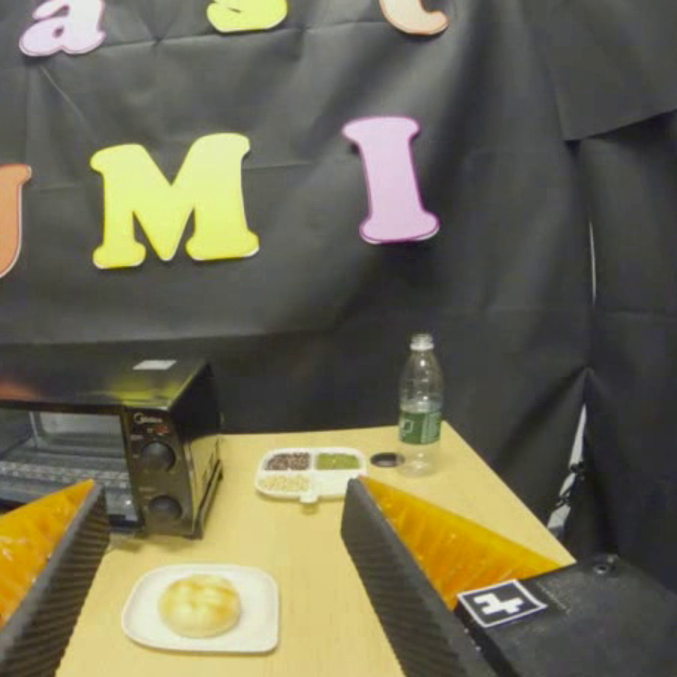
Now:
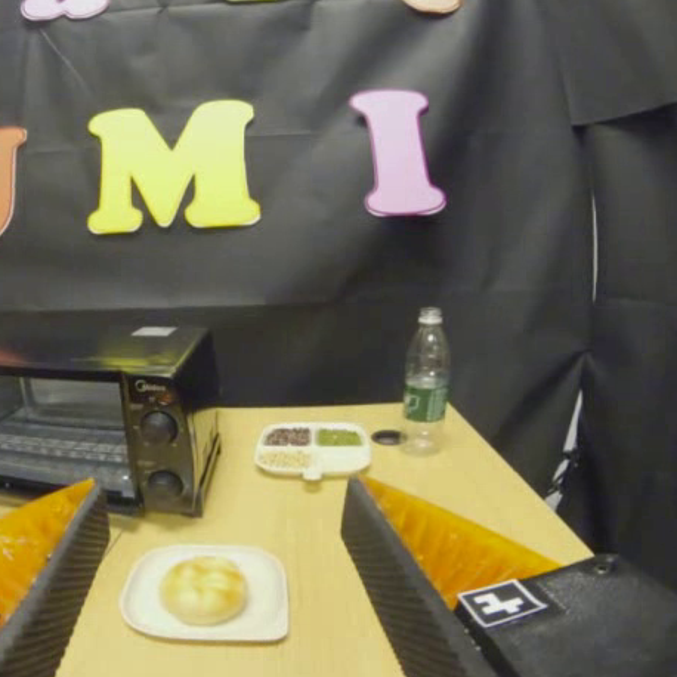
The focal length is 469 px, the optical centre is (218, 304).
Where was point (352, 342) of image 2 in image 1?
[350, 367]
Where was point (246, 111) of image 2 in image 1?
[242, 143]
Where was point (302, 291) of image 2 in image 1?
[301, 319]
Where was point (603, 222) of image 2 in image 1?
[599, 236]
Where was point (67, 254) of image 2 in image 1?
[73, 289]
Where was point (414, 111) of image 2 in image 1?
[406, 137]
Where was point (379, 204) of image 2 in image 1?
[373, 232]
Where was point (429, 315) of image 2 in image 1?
[421, 342]
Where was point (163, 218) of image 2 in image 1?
[165, 251]
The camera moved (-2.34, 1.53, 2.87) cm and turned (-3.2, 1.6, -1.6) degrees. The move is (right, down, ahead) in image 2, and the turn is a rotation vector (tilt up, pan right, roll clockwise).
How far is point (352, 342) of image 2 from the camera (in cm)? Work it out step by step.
In image 1: (350, 367)
Lens distortion: too large to triangulate
Estimated depth ≈ 92.3 cm
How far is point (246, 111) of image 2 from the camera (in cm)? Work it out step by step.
In image 1: (242, 143)
Lens distortion: too large to triangulate
Estimated depth ≈ 90.6 cm
